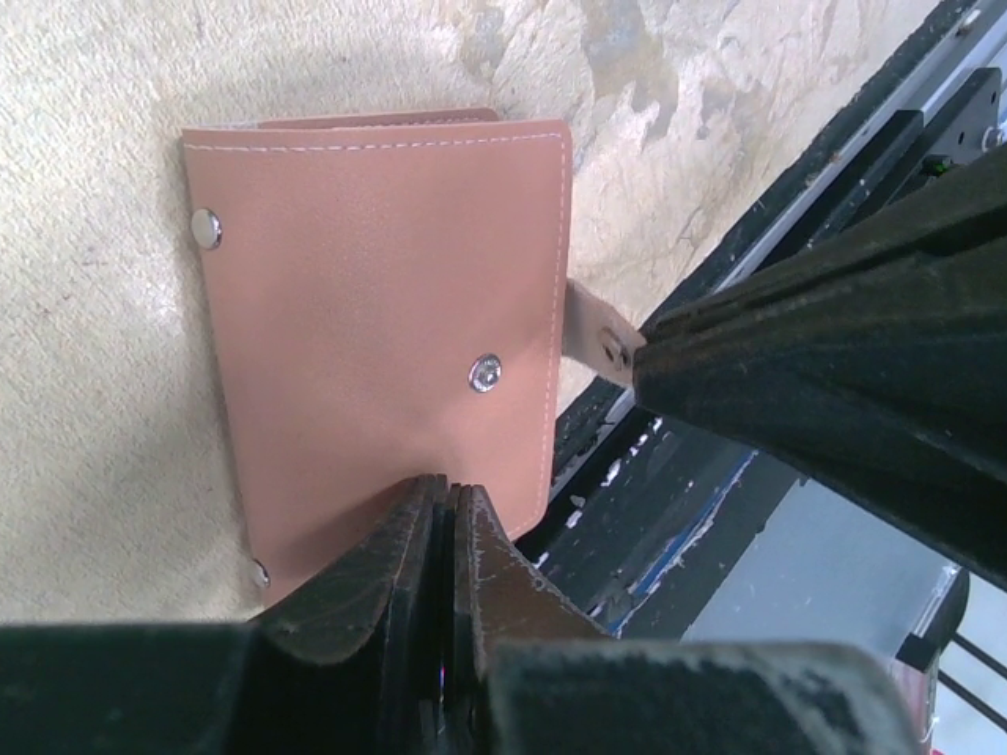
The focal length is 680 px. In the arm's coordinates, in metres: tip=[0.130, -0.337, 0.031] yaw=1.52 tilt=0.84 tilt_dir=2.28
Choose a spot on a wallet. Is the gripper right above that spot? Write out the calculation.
Wallet: at (383, 220)
Spot straight below the gripper: (390, 460)
Error right in the image ≈ -0.015 m
Error up in the image ≈ 0.059 m
Image right, in the arm's axes = (cos(yaw), sin(yaw)) = (cos(1.52), sin(1.52)) = (0.051, 0.999)
Image up, in the arm's axes = (-sin(yaw), cos(yaw)) = (-0.999, 0.051)
Move = error right × image right + error up × image up = -0.015 × (0.051, 0.999) + 0.059 × (-0.999, 0.051) = (-0.060, -0.012) m
Target = tip + move = (0.130, -0.337) + (-0.060, -0.012) = (0.070, -0.349) m
Length of the move = √((-0.060)² + (-0.012)²) = 0.061 m
Lined up (within 0.02 m)? 0.061 ≥ 0.02, so no
